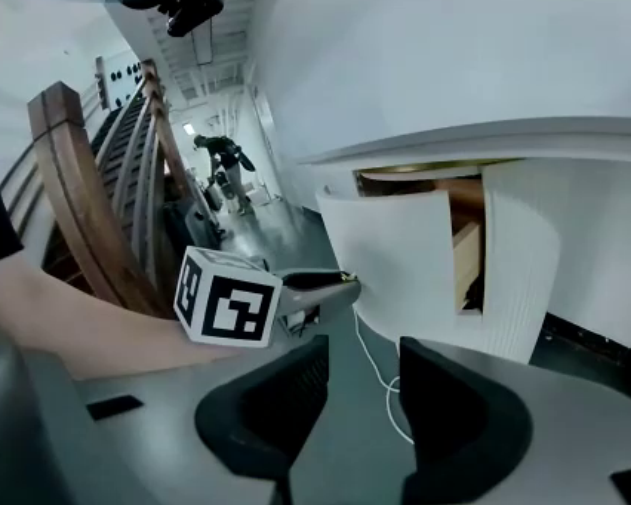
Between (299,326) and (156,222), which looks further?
(156,222)

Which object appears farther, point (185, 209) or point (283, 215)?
point (283, 215)

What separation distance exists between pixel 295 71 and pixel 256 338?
6.591ft

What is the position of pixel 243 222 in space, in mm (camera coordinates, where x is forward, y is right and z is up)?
(3565, -1156, 458)

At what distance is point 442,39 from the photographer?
45.6cm

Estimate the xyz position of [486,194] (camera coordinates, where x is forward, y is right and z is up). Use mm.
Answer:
(181, 173, 57)

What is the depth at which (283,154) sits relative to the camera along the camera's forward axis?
9.120ft

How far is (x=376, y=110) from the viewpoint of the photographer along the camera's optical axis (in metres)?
0.922

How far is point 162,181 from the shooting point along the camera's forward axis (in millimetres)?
2000

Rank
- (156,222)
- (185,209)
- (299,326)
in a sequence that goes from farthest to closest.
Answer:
(185,209) > (156,222) > (299,326)

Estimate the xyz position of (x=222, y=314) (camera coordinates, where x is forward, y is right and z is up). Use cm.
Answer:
(18.1, -7.6, -5.1)

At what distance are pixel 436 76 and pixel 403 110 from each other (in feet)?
0.725

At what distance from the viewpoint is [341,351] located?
92.2cm

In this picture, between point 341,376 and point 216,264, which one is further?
point 341,376

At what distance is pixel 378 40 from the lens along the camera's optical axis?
684 mm

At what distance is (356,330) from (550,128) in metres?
1.010

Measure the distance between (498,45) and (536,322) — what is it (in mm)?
716

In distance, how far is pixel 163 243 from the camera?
153.8cm

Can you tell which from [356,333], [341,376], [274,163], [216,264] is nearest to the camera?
[216,264]

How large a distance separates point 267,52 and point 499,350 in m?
2.890

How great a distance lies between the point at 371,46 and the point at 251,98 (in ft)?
10.546

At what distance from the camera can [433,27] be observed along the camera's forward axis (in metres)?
0.455

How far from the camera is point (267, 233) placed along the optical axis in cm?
267.7
